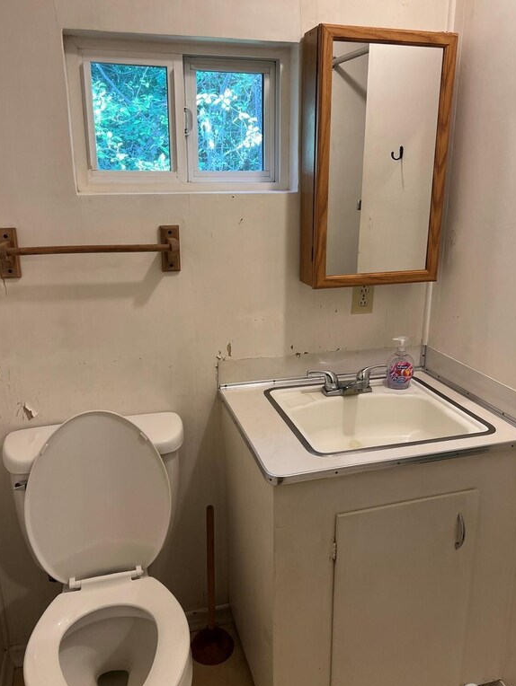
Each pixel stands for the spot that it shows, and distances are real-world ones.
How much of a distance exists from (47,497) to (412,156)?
1367mm

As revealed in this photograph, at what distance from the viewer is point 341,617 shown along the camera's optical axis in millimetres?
1377

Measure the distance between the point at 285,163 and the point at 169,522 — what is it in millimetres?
1082

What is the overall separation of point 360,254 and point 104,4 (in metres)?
0.93

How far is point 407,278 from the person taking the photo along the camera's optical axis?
5.44 ft

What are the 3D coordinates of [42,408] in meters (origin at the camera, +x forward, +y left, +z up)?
(1.59, 0.61, -0.19)

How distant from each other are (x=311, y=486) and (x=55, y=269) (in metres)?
0.88

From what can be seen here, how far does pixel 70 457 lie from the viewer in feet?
4.76

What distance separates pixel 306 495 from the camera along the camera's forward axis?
1.27 m

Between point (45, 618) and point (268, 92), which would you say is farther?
point (268, 92)

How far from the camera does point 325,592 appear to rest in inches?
53.2

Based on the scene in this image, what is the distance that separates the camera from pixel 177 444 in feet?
5.09

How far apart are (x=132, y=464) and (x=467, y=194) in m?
1.20

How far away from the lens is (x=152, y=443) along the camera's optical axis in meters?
1.49

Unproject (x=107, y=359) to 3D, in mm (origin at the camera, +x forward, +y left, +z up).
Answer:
(1608, 430, -47)

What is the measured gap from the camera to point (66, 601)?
1.41m

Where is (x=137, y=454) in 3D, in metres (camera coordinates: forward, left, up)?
(1.49, 0.32, -0.30)

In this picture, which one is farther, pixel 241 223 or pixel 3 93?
pixel 241 223

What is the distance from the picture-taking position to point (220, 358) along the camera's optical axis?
5.57 ft

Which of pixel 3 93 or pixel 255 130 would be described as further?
pixel 255 130

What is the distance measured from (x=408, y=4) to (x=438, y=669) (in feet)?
6.02
